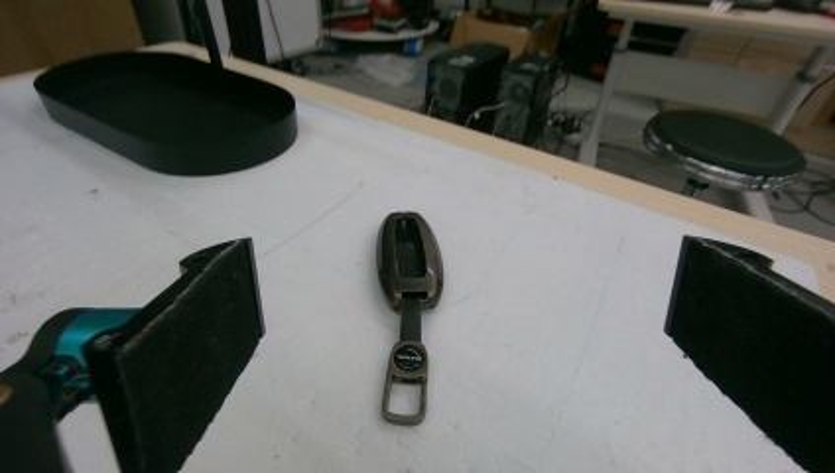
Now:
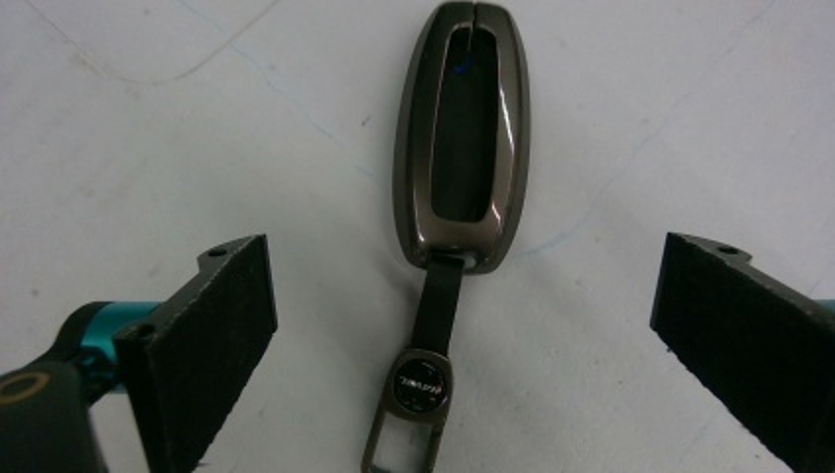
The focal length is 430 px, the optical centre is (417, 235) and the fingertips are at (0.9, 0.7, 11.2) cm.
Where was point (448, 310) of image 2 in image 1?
[417, 320]
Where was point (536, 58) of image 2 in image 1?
[436, 230]
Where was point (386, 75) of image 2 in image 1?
[366, 245]
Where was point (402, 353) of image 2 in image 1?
[395, 345]
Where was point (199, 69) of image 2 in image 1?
[269, 253]
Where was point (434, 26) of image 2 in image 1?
[387, 219]
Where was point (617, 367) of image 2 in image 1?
[518, 346]
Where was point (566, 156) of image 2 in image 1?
[461, 264]
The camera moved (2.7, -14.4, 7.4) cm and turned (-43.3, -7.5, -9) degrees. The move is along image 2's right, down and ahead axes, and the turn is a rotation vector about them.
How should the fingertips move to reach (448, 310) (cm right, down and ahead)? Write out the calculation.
Same point in image 1: (417, 320)
Lens distortion: small
With the camera's turn undone = (417, 320) rotated by (43.3, 7.5, 9) degrees = (495, -31)
Shift in y = -31 - 310 = -341 px
Pixels from centre = -31 - 235 = -266 px
Depth = (focal length * move down - pixels from centre * move ahead) / shift = (430 * (-14.4) - (-266) * 7.4) / (-341) = (-6192 - (-1968.4)) / (-341) = -4223.6 / (-341) = 12.4 cm
Right of the camera = (x - centre x) * depth / focal length = (448 - 417) * 12.4 / 430 = 0.9 cm
Down from the camera = (y - centre y) * depth / focal length = (310 - 235) * 12.4 / 430 = 2.2 cm
Offset = (right, down, depth) - fingertips = (0.9, 2.2, 12.4) - (0.9, 0.7, 11.2) = (0.0, 1.5, 1.2) cm
Between the fingers? maybe
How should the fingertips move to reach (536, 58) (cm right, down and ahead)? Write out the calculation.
Same point in image 1: (436, 230)
Lens distortion: small
With the camera's turn undone = (436, 230) rotated by (43.3, 7.5, 9) degrees = (549, -172)
Shift in y = -172 - 58 = -230 px
Pixels from centre = -172 - 235 = -407 px
Depth = (focal length * move down - pixels from centre * move ahead) / shift = (430 * (-14.4) - (-407) * 7.4) / (-230) = (-6192 - (-3011.8)) / (-230) = -3180.2 / (-230) = 13.8 cm
Right of the camera = (x - centre x) * depth / focal length = (536 - 417) * 13.8 / 430 = 3.8 cm
Down from the camera = (y - centre y) * depth / focal length = (58 - 235) * 13.8 / 430 = -5.7 cm
Offset = (right, down, depth) - fingertips = (3.8, -5.7, 13.8) - (0.9, 0.7, 11.2) = (2.9, -6.4, 2.6) cm
Between the fingers? no
